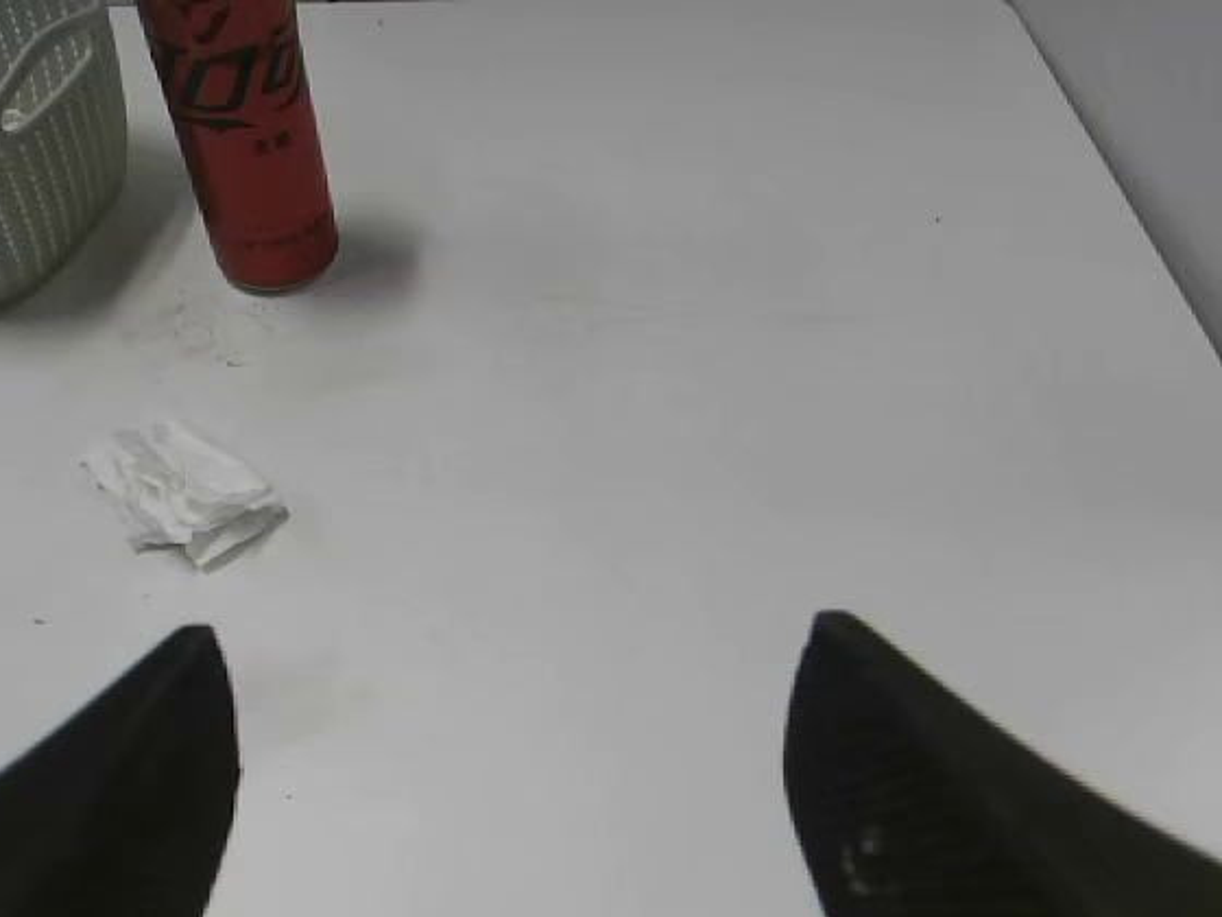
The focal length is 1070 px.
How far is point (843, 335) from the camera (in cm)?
43.3
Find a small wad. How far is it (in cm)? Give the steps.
Pixel: (180, 492)
Opposite edges: (128, 525), (229, 456)
Apparent size = √((229 - 128)² + (525 - 456)²) = 122 px
Actual size ≈ 4.2 cm
Distance from the camera = focal length · actual size / apparent size = 1070 · 4.2 / 122 = 36.8 cm
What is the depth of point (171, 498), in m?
0.379
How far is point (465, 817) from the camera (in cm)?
31.4
